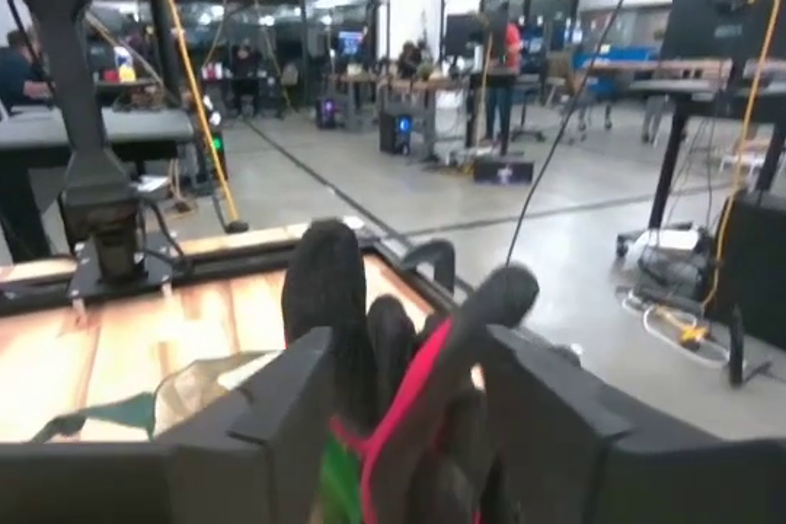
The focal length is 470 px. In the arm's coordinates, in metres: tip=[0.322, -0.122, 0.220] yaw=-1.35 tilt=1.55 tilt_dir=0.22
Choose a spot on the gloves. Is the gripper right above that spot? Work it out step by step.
Gloves: at (370, 335)
Going straight down, the gripper lands: below the image
Offset right in the image ≈ -0.009 m
Offset up in the image ≈ 0.065 m
Image right, in the arm's axes = (cos(yaw), sin(yaw)) = (cos(-1.35), sin(-1.35)) = (0.219, -0.976)
Image up, in the arm's axes = (-sin(yaw), cos(yaw)) = (0.976, 0.219)
Move = offset right × image right + offset up × image up = -0.009 × (0.219, -0.976) + 0.065 × (0.976, 0.219) = (0.061, 0.023) m
New position = tip + move = (0.322, -0.122) + (0.061, 0.023) = (0.383, -0.099) m
Length of the move = √(0.061² + 0.023²) = 0.065 m
Lined up (within 0.02 m)? 0.065 ≥ 0.02, so no
